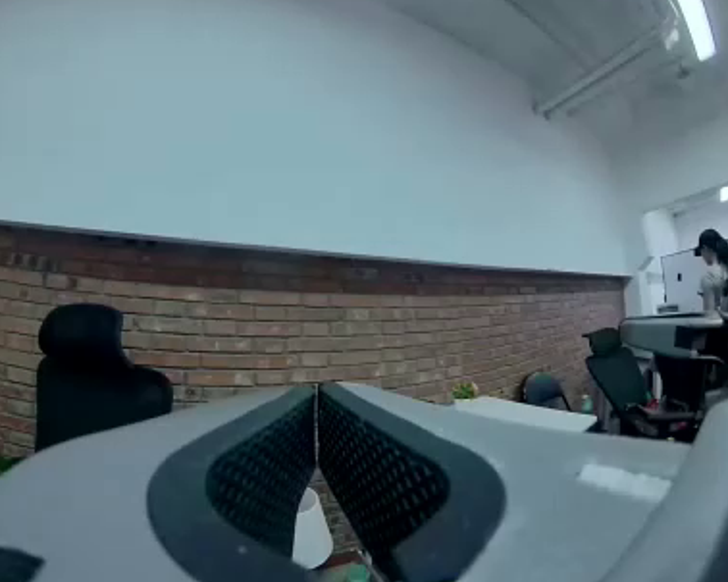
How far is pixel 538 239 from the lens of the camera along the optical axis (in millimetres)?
1708

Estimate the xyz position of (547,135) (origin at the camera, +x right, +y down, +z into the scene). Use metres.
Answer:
(1.542, -1.181, 2.019)

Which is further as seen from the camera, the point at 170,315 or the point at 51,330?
the point at 170,315

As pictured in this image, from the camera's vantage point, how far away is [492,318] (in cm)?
164.5

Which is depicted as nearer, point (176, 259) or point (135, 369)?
point (135, 369)

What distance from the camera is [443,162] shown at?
1383 millimetres

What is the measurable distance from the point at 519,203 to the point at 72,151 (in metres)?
2.195

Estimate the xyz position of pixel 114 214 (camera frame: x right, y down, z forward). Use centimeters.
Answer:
(-79.1, -21.6, 70.9)

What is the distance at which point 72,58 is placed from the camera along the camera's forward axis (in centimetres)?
57.3

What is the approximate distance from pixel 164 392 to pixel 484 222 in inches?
61.21

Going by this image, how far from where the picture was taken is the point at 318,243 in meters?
1.037

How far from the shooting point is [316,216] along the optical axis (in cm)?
104.0

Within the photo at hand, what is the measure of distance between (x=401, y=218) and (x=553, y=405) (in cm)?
154.9

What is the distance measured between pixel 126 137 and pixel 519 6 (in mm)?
2458

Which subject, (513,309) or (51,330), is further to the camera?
(513,309)

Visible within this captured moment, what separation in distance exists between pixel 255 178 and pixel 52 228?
28.80 inches

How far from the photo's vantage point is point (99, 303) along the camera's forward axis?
78.7cm

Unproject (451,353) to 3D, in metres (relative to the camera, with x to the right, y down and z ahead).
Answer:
(0.437, 0.317, 1.480)

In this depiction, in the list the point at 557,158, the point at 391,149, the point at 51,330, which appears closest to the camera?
the point at 51,330

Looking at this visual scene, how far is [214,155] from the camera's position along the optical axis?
2.848 ft

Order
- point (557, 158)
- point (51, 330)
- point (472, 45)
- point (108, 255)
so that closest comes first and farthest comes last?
point (51, 330), point (108, 255), point (472, 45), point (557, 158)

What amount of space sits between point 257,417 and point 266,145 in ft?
3.615

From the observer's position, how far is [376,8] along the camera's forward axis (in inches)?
52.05
